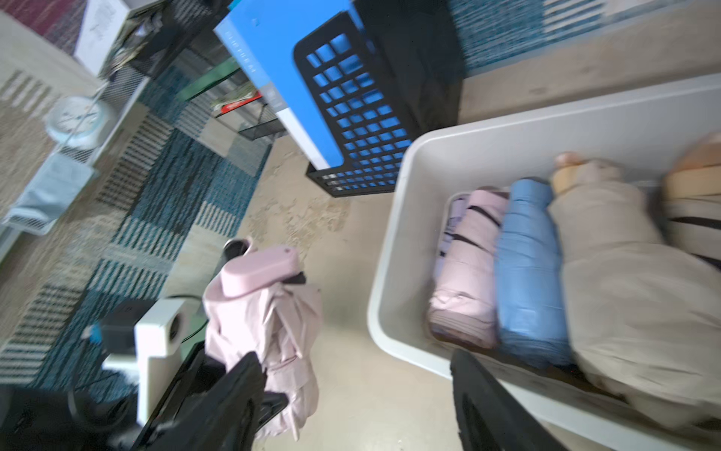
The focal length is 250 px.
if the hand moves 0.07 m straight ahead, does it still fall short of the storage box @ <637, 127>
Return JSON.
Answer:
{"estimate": true}
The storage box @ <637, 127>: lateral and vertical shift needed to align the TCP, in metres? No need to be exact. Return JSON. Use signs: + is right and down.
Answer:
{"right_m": 0.22, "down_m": -0.06}
